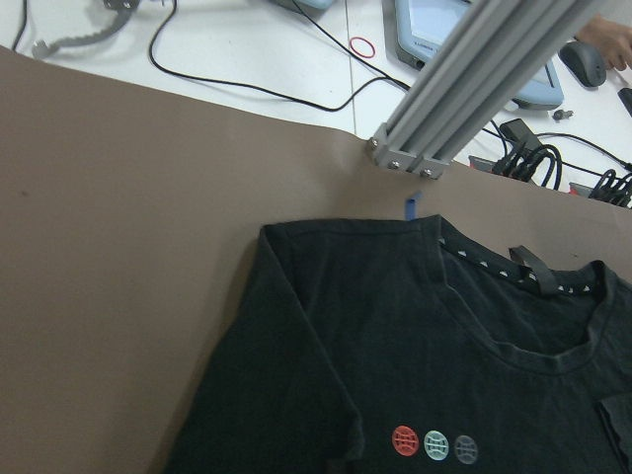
Pixel (x=608, y=299) sits 41.6cm from the camera.
Measured from the camera, pixel (x=130, y=313) is 27.2cm away.
In this photo, of pixel (x=404, y=39) and pixel (x=233, y=251), the more distant one is pixel (x=404, y=39).
Seen from the camera, of pixel (x=564, y=255) and pixel (x=418, y=121) the further one is pixel (x=564, y=255).
Pixel (x=355, y=262) has a depth from the camera of 34.5cm.
A string stretched from pixel (x=418, y=121) to pixel (x=233, y=251) would measure 17.4cm.
